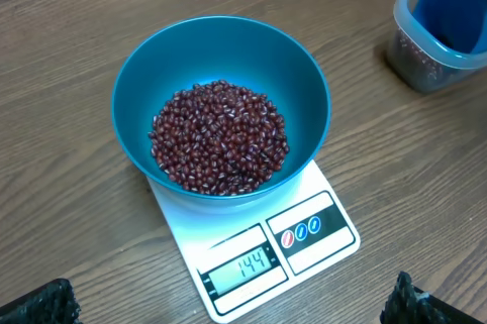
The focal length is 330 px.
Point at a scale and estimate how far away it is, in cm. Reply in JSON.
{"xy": [317, 237], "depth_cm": 29.7}
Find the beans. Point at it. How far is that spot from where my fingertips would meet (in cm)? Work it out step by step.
Where the fingertips would meet: at (233, 298), depth ~ 9.5 cm
Beans: at (219, 136), depth ~ 28.5 cm
Forward = object depth - fingertip depth = 28.5 - 9.5 = 19.0 cm
Right of the fingertips ~ -1.4 cm
Down from the fingertips ~ -7.4 cm
Straight-line distance = sqrt(forward**2 + right**2 + down**2) = sqrt(19.0**2 + (-1.4)**2 + (-7.4)**2) = 20.4 cm
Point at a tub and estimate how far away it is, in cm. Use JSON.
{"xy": [418, 66], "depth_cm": 35.4}
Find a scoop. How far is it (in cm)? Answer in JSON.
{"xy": [464, 20], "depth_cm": 32.4}
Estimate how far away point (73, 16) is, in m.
0.413
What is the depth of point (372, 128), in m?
0.364
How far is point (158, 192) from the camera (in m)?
0.303
